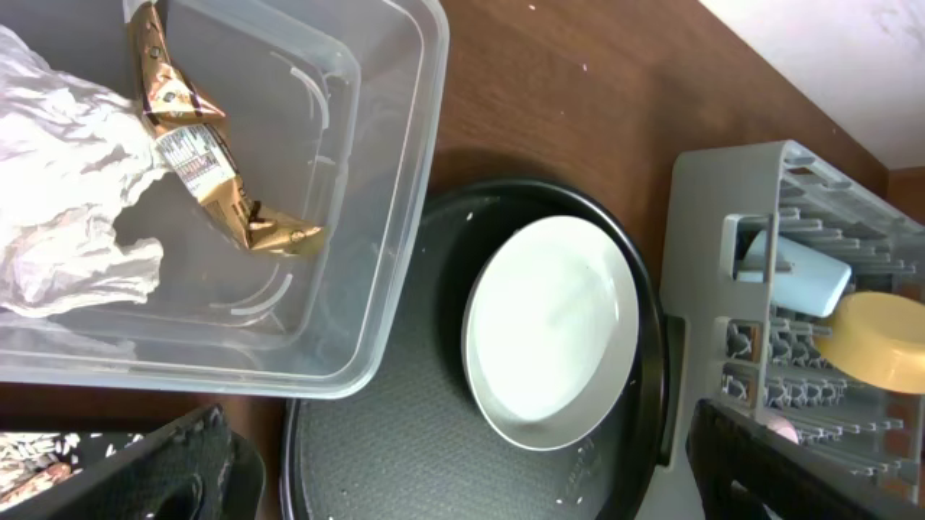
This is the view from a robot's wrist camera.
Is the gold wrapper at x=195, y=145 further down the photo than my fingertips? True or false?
False
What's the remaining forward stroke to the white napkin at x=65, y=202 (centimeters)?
11.8 cm
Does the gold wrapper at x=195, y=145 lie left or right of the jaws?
Left
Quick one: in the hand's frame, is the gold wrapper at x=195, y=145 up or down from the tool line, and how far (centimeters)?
Up by 2.5 cm
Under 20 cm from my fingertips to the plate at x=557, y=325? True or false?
False
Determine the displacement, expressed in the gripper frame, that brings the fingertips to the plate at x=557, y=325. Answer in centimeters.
Right by 8.0 cm, down by 15.3 cm and forward by 26.4 cm
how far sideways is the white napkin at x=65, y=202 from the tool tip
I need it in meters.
Left by 0.170 m
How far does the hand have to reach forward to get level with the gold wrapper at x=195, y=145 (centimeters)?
14.9 cm
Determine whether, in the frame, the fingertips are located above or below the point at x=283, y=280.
Below
